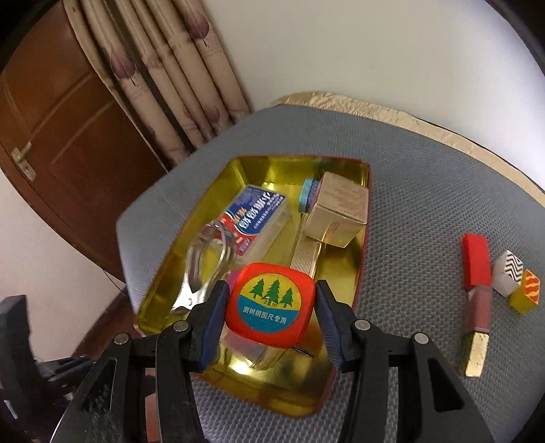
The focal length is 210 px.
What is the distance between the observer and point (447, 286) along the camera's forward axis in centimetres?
13.5

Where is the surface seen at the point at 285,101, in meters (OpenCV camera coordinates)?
(0.041, -0.355, 0.487)

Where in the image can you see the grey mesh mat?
[426,191]

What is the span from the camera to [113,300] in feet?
3.394

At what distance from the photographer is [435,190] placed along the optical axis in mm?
196

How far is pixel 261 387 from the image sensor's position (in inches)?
5.50

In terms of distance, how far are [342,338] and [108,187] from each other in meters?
0.802

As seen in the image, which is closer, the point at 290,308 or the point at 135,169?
the point at 290,308

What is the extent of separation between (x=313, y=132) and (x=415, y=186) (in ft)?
0.695

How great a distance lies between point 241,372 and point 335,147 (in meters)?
0.325

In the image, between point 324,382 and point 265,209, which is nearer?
point 324,382

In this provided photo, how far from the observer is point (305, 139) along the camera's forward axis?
0.341 m

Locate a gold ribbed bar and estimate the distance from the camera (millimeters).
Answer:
(305, 261), 187 millimeters

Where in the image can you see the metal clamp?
[201, 269]

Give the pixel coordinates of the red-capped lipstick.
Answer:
(476, 290)

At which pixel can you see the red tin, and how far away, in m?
[339,274], 0.182 m

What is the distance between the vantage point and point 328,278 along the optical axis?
18.3cm

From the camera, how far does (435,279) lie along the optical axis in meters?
0.143

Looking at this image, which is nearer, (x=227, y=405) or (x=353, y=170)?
(x=227, y=405)

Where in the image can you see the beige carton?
[337, 213]

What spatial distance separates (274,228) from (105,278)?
1284 millimetres

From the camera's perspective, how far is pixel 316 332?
15.7 cm

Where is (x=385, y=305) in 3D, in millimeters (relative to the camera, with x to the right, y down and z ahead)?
(96, 62, 151)
